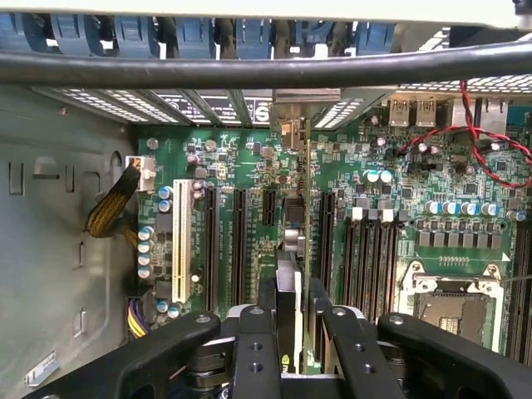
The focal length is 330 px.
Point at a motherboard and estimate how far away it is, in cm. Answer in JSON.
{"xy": [412, 230], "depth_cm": 23.5}
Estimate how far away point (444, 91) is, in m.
0.191
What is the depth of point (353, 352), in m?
0.084
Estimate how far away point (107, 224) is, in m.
0.173
